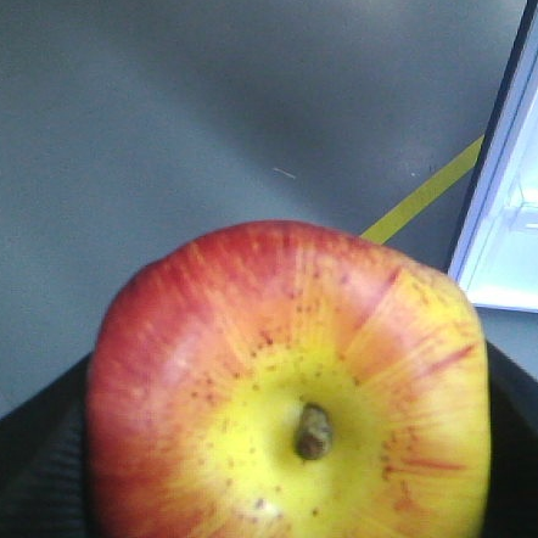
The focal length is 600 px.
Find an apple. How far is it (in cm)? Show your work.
Pixel: (287, 380)
Endpoints: (89, 379), (486, 379)
Size in pixels = 486 - 89 = 397 px
Actual size ~ 6.2 cm
Depth = focal length * actual size / size in pixels = 600 * 6.2 / 397 = 9.4 cm
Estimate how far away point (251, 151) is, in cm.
166.4
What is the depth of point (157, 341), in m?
0.095
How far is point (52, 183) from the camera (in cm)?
160.6
